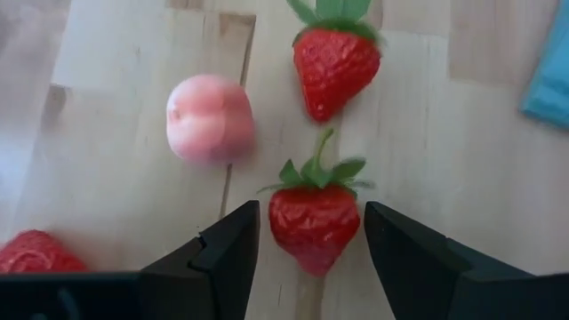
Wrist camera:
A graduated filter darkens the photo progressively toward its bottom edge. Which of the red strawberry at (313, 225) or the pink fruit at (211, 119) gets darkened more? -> The red strawberry
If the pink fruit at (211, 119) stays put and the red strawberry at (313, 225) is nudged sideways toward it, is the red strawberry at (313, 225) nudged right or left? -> Left
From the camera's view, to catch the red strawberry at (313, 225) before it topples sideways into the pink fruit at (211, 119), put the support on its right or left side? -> Left
